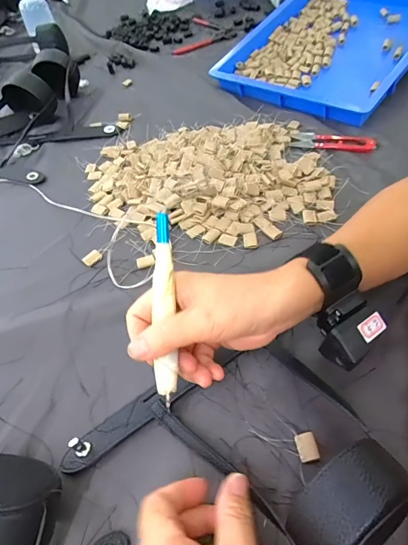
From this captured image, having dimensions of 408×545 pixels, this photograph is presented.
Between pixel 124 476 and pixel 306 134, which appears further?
pixel 306 134

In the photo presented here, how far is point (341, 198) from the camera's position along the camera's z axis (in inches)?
16.83

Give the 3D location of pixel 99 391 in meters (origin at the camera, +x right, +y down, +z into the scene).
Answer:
(-0.093, 0.107, 0.330)

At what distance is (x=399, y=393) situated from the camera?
11.53 inches

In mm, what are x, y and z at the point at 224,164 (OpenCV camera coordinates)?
(27, -136, 469)

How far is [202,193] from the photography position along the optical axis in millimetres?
450

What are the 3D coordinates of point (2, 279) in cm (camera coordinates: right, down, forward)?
(-23.0, 0.8, 42.9)

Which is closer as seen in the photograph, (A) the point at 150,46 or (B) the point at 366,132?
(B) the point at 366,132

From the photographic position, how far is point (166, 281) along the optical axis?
264 mm

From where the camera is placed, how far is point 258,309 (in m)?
0.256

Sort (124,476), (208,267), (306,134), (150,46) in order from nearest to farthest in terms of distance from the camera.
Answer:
(124,476) < (208,267) < (306,134) < (150,46)

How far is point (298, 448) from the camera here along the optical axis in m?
0.275

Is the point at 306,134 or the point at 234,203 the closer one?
the point at 234,203

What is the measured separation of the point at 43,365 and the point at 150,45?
727 mm

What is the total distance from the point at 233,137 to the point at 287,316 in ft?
1.075

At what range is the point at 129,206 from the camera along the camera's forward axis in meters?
0.465

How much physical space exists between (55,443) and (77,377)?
57 millimetres

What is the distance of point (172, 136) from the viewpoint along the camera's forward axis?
0.552 m

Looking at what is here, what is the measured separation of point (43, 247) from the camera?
17.82 inches

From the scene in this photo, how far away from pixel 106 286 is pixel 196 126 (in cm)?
29.1

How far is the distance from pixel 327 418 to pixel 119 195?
1.163ft

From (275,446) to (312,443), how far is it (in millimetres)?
29

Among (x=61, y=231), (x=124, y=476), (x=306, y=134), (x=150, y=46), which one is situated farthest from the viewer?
(x=150, y=46)
